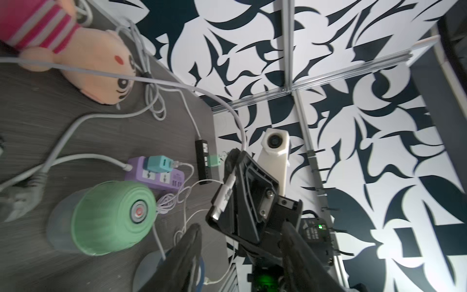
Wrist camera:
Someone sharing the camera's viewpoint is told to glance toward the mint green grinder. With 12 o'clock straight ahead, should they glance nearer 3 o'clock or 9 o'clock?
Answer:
9 o'clock
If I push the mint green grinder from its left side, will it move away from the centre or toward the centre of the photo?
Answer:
toward the centre
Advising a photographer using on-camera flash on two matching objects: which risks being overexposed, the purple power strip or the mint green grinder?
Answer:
the mint green grinder
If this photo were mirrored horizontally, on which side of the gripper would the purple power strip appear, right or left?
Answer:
right
